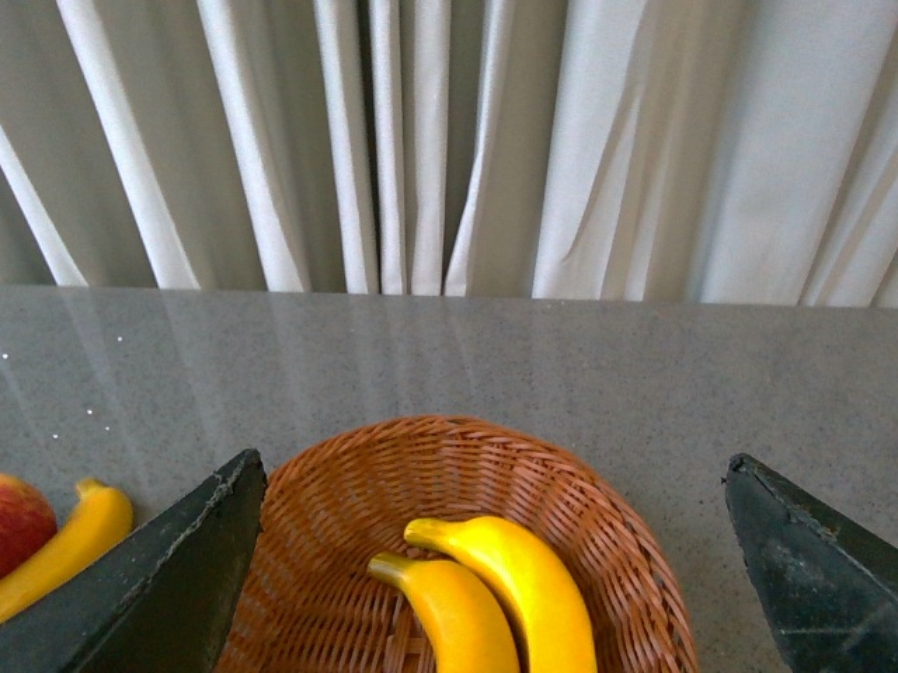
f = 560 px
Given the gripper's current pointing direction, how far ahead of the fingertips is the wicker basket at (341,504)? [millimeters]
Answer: 169
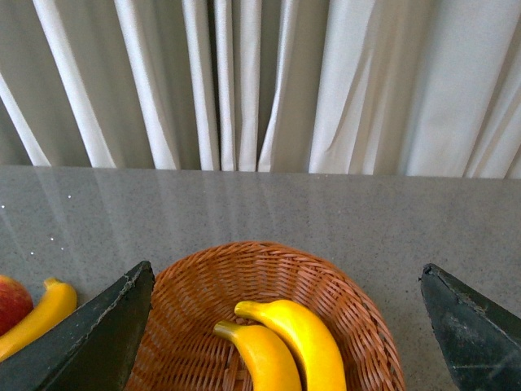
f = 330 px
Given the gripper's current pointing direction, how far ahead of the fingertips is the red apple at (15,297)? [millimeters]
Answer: 154
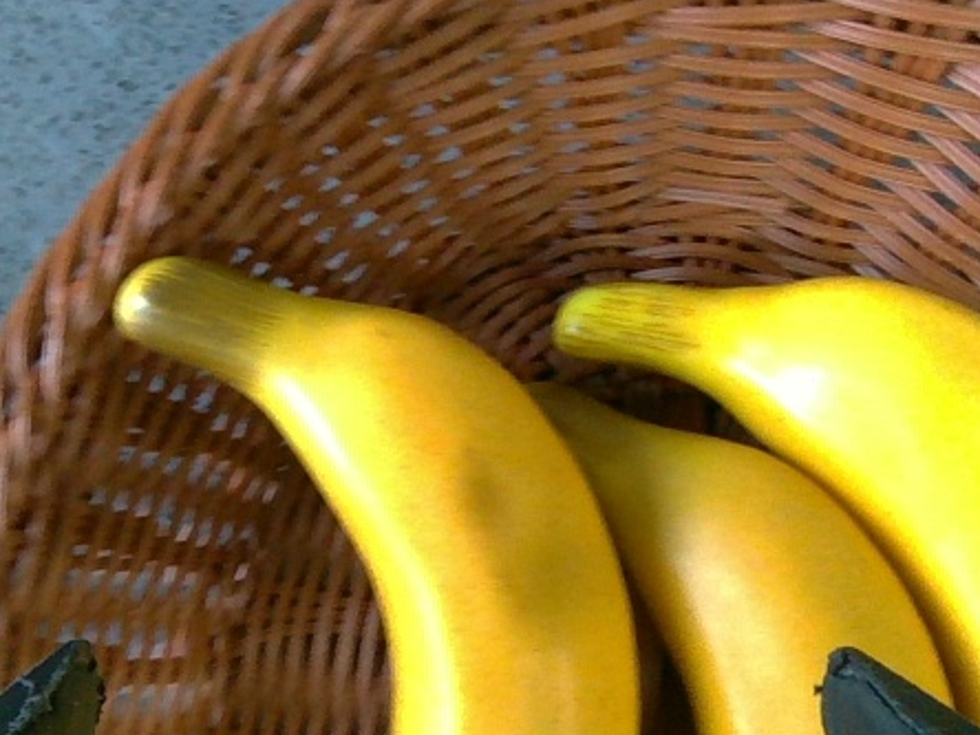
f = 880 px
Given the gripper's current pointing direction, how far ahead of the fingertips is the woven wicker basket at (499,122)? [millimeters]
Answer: 93
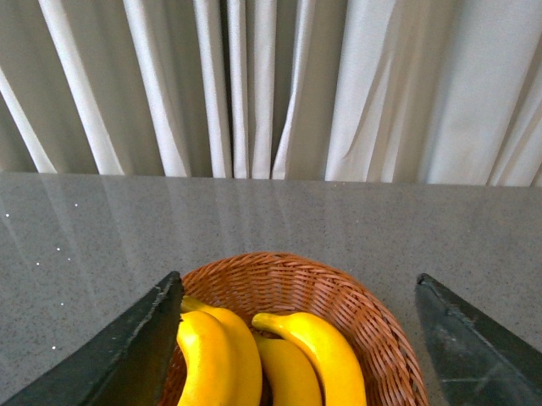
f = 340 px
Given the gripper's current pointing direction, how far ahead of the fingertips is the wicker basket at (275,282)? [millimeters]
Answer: 190
